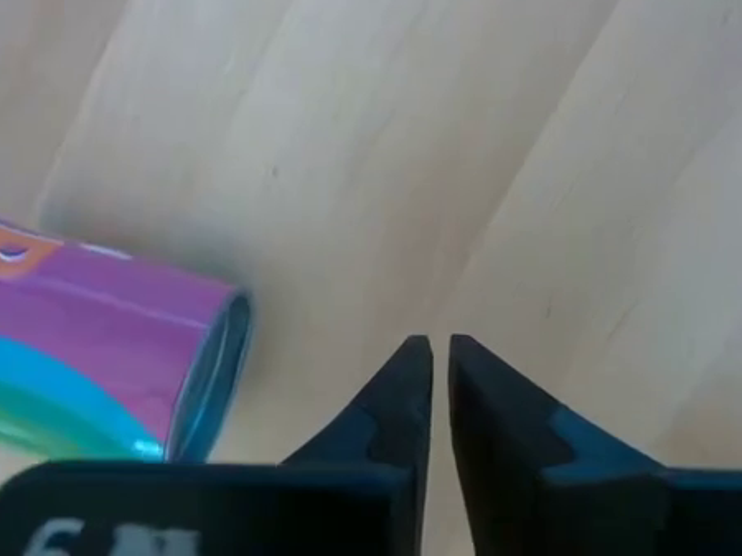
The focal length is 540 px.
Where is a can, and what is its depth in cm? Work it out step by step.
Position in the image: (48, 343)
Edge pixels: (15, 444), (71, 242)
Size in the image = √((71 − 15)² + (444 − 242)²) = 210 px
Real size ≈ 5.2 cm
Distance = focal length × real size / size in the image = 540 × 5.2 / 210 = 13.4 cm
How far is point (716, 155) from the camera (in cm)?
17.7
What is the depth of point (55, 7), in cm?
17.4
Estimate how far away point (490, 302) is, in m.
0.185
